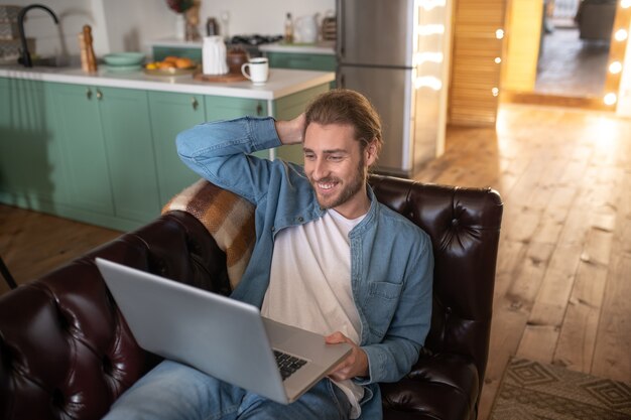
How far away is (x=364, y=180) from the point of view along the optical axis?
165 cm

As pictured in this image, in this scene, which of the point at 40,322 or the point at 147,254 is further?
the point at 147,254

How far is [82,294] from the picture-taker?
1.38 m

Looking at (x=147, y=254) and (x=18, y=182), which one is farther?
(x=18, y=182)

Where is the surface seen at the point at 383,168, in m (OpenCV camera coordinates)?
(0.51, -0.31, 4.72)

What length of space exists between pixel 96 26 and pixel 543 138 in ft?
13.0

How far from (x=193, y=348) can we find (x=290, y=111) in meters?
2.10

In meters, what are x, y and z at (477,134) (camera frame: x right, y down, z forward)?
(1.51, -0.70, 5.82)

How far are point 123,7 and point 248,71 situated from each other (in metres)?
2.44

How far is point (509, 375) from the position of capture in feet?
7.84

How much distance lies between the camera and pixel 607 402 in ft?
7.30

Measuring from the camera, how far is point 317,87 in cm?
344

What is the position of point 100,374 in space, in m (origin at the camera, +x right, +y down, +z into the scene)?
(-0.48, 0.37, 1.39)

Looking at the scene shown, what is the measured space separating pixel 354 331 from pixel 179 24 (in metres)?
4.84

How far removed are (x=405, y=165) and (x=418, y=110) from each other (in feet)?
1.37

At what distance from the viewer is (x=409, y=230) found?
1655mm

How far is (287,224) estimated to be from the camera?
1662 millimetres

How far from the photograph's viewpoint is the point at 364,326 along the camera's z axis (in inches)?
62.3

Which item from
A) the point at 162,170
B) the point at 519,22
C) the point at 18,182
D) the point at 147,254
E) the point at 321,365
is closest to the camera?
the point at 321,365

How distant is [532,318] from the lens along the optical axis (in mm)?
2779

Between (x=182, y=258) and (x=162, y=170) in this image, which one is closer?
(x=182, y=258)

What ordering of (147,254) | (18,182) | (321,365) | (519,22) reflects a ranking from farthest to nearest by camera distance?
(519,22) > (18,182) > (147,254) > (321,365)

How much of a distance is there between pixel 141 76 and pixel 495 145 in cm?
319
